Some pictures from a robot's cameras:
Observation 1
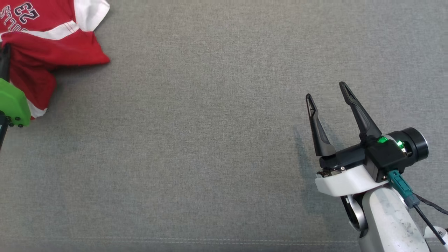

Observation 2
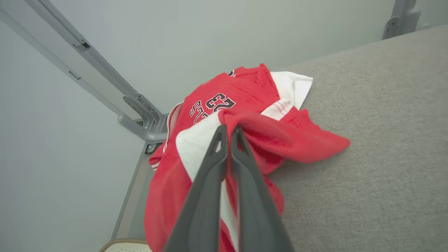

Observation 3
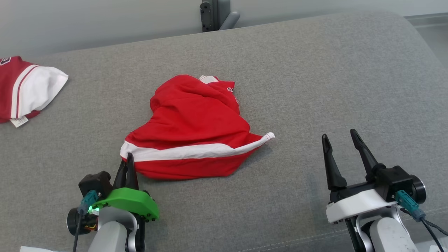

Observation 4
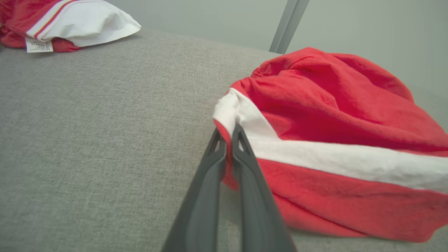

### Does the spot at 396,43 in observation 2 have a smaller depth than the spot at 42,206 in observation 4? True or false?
false

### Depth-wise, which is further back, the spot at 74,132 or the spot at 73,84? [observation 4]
the spot at 73,84

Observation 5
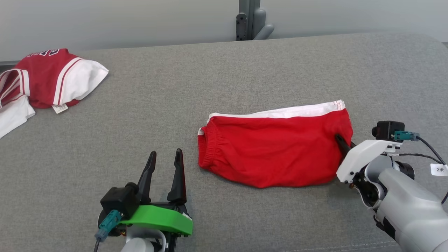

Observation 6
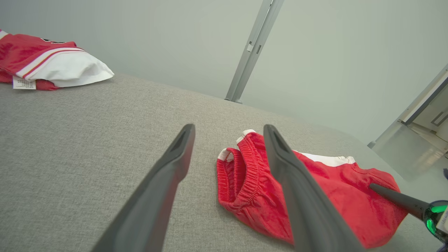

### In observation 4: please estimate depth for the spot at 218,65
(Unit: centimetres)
around 24.9 centimetres

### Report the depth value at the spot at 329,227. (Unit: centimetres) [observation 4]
around 12.0 centimetres

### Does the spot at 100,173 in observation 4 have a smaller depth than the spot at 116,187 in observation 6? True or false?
true

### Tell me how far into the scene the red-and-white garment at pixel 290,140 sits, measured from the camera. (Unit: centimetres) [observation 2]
around 14.9 centimetres

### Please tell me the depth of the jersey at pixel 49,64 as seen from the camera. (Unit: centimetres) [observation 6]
around 24.0 centimetres

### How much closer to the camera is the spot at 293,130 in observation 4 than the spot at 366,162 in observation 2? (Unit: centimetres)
2.3 centimetres

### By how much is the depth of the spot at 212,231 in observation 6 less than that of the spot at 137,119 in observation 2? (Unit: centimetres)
50.4 centimetres

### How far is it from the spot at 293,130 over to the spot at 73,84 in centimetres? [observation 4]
around 22.3 centimetres

